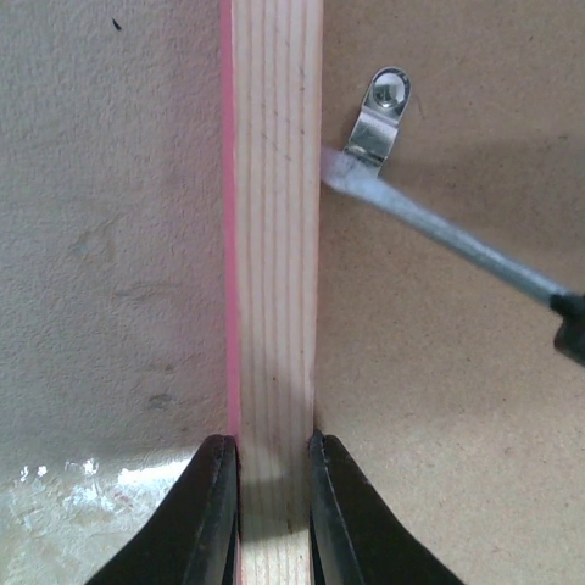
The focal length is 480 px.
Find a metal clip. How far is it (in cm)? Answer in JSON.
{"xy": [375, 133], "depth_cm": 8.5}
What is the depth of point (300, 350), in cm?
8.3
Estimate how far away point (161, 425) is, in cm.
10.3
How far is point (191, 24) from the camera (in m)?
0.087
